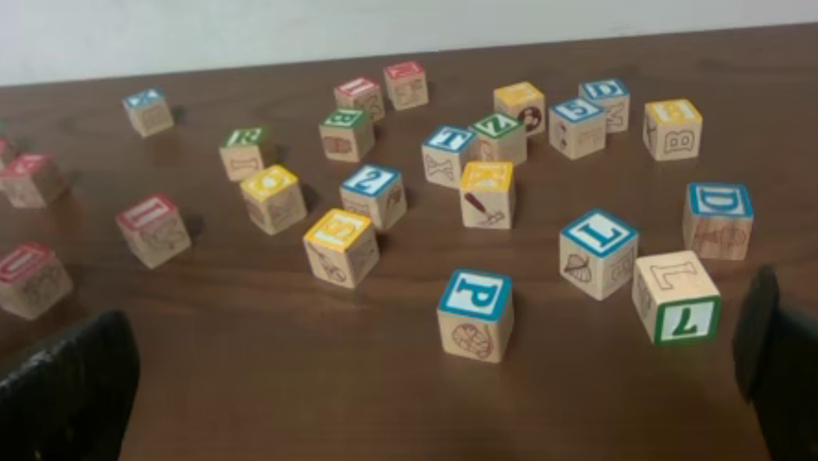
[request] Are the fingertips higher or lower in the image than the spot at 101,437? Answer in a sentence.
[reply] The fingertips are higher in the image.
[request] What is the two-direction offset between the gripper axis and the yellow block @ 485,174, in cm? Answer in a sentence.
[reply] The sideways and vertical offset from the gripper's axis to the yellow block @ 485,174 is 3.1 cm right and 9.9 cm down.
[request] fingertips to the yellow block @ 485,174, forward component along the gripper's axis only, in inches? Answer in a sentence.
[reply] To be level with the yellow block @ 485,174, the gripper must still advance 10.1 in.
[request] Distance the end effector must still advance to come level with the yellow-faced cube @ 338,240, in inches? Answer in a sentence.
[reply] The remaining forward travel before the fingers are even with the yellow-faced cube @ 338,240 is 8.3 in.
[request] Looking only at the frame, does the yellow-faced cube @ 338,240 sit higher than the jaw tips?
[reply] Yes.
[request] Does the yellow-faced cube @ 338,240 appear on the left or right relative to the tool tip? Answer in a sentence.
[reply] The lateral correction needed for the yellow-faced cube @ 338,240 is to the left.
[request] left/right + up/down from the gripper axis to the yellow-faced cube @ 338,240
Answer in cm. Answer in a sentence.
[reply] The in-plane displacement from the gripper axis to the yellow-faced cube @ 338,240 amounts to 5.4 cm left and 11.7 cm down.
